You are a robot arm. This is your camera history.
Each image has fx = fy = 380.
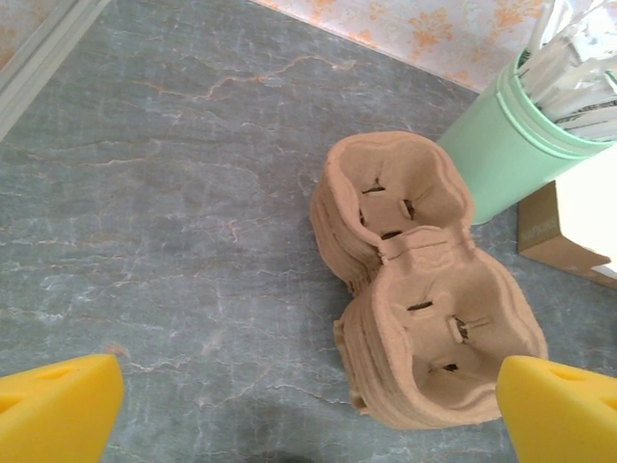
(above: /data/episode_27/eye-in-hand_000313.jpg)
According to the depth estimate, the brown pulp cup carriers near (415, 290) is 10.4 inches from the camera.
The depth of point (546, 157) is 11.8 inches.
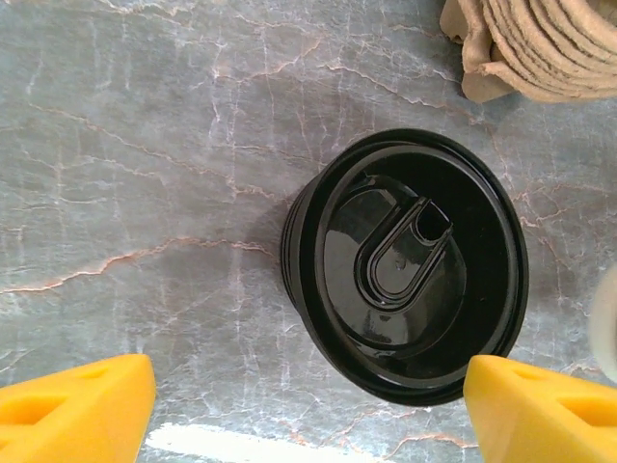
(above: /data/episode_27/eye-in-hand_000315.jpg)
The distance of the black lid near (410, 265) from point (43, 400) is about 5.1 inches.
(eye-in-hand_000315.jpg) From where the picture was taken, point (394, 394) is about 5.1 inches away.
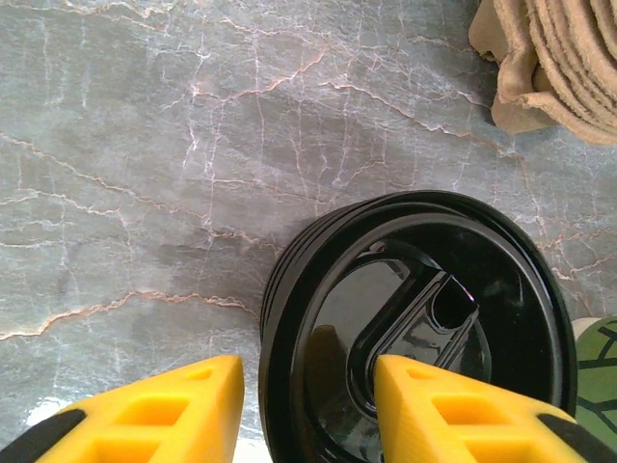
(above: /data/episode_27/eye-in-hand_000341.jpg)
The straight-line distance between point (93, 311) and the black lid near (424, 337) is 4.7 inches.
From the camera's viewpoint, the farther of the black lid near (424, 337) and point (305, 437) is the black lid near (424, 337).
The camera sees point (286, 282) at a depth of 4.2 inches.
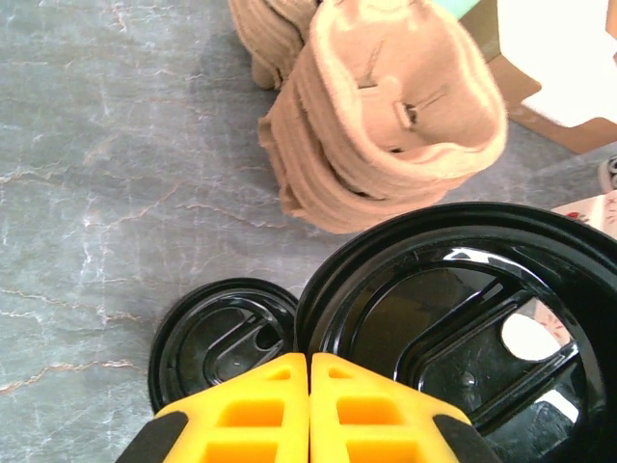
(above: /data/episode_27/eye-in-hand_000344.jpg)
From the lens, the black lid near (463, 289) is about 4.1 inches away.
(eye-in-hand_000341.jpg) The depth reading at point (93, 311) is 5.5 inches.
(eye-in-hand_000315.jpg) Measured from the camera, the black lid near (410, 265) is 6.3 inches away.
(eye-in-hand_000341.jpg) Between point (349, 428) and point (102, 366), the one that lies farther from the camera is point (102, 366).
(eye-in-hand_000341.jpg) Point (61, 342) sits 5.3 inches from the camera.
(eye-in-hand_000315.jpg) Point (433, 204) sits 6.4 inches from the camera.
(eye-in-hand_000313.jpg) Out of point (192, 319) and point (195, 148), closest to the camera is point (192, 319).
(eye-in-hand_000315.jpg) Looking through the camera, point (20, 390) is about 2.8 inches away.
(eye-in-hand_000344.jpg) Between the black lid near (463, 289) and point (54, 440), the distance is 8.7 inches.
